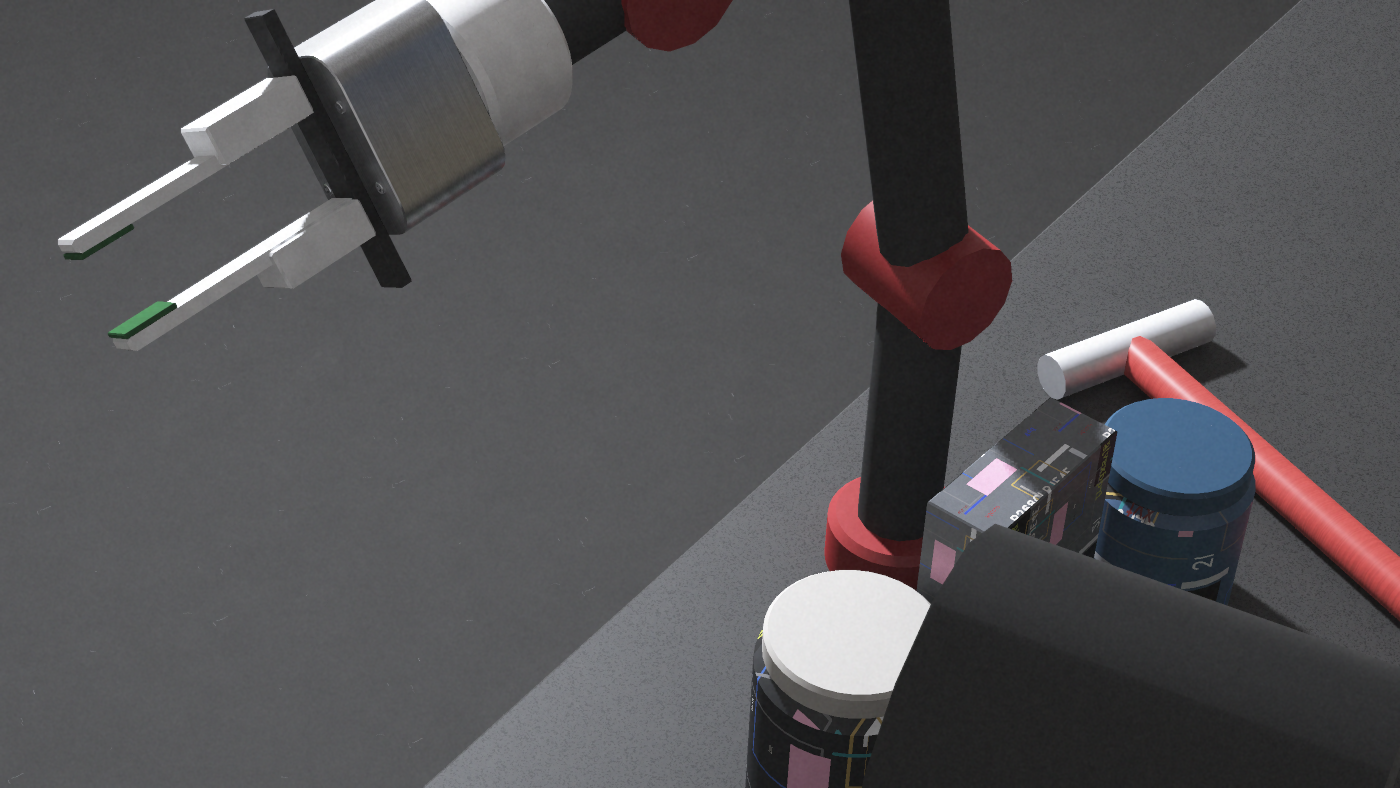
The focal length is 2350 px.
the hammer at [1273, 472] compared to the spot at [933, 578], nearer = The spot at [933, 578].
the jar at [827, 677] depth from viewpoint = 3 feet.
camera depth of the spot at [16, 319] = 9 feet.
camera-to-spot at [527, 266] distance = 9 feet.
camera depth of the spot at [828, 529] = 4 feet.
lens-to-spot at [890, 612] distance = 3 feet.
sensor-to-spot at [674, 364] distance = 9 feet.
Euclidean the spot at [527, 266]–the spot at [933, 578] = 6 feet.
